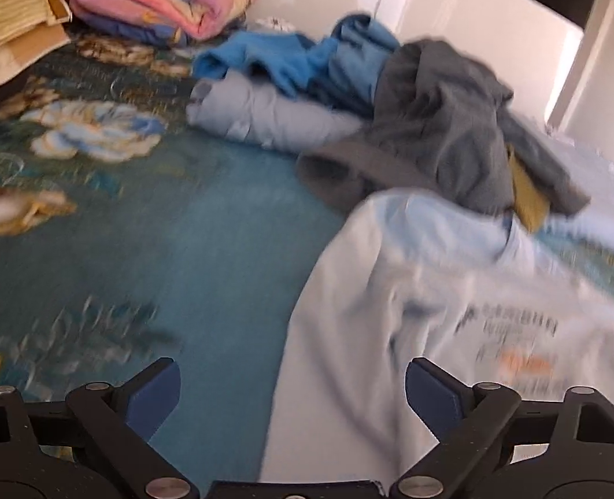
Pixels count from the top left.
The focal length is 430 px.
So how far is point [23, 239] from point [270, 170]? [centimeters] A rough figure will do. In the real scene, point [23, 239] and point [270, 170] are separated by 29 cm, point to point.
So how far is point [388, 235] from point [275, 412]? [centimeters] A rough figure will do. In the real scene, point [388, 235] and point [275, 412] are separated by 23 cm, point to point.
So how far is point [481, 82] from point [28, 15]? [centimeters] A rough figure will do. In the real scene, point [481, 82] and point [28, 15] are separated by 59 cm, point to point.
what depth is point [222, 251] at
[centimeters] A rough figure will do. From the look of it, point [222, 251] is 35 cm from the camera.
At what distance from the camera does point [388, 235] appear? [centimeters] A rough figure will do. Point [388, 235] appears at a camera distance of 41 cm.
